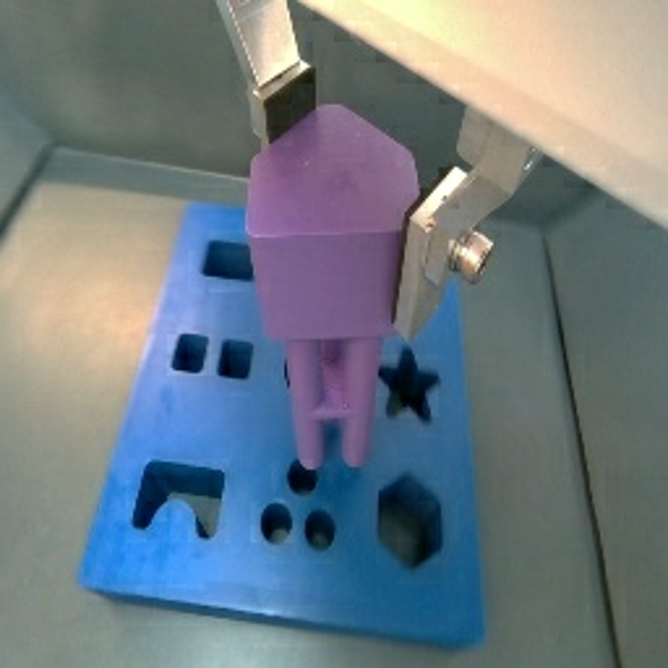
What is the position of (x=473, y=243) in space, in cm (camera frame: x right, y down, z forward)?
(4.2, -1.9, 11.6)

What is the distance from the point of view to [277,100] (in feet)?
0.465

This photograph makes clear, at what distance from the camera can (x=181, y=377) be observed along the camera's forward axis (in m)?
0.276

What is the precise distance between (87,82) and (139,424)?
0.929 ft

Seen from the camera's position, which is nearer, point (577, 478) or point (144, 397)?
point (144, 397)

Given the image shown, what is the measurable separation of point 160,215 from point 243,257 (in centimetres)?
12.3

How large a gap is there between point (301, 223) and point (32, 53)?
1.328ft

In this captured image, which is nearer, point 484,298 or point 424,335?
point 424,335

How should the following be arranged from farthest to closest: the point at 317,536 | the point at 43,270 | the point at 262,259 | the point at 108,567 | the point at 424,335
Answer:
the point at 43,270, the point at 424,335, the point at 317,536, the point at 108,567, the point at 262,259

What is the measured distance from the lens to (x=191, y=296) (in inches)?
12.01

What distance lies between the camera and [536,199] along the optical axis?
404 mm

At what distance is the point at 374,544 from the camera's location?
238 millimetres

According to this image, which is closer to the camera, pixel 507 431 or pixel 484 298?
pixel 507 431

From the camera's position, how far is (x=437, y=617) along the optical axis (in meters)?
0.224

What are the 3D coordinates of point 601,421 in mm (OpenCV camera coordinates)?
(210, 50, 308)

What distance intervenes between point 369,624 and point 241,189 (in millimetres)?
332

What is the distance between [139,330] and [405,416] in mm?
230

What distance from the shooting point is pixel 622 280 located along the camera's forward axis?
0.310 meters

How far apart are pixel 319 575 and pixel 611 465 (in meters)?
0.222

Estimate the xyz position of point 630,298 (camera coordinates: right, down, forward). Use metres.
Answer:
(0.225, -0.020, 0.299)

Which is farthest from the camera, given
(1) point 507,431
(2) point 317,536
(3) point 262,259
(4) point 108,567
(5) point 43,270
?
(5) point 43,270

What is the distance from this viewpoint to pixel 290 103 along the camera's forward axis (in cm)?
14.6

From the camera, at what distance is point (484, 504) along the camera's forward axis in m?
0.301
